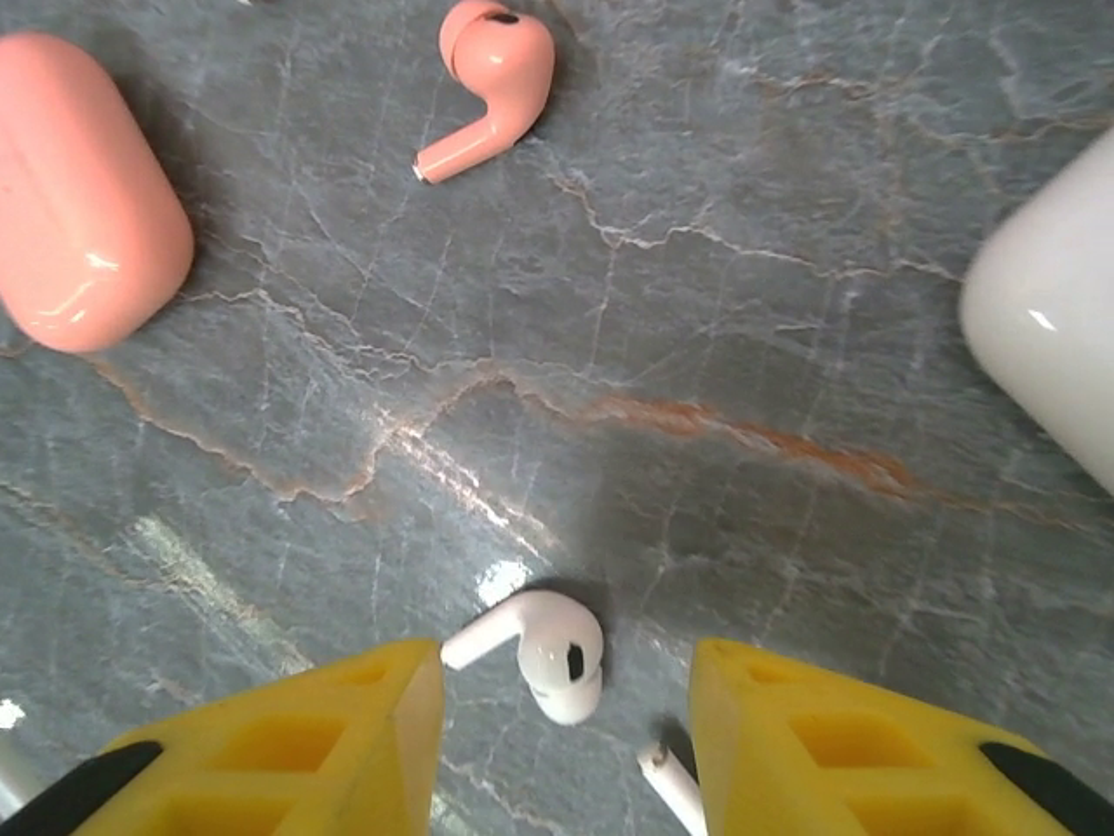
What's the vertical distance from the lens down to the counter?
The camera is at 11.5 centimetres.
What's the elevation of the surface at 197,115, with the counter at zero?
It's 0.0 centimetres up.
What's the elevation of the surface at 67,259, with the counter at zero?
Its height is 1.9 centimetres.
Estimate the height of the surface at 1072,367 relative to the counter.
It's 1.6 centimetres up.
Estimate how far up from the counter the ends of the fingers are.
The drop is 3.1 centimetres.
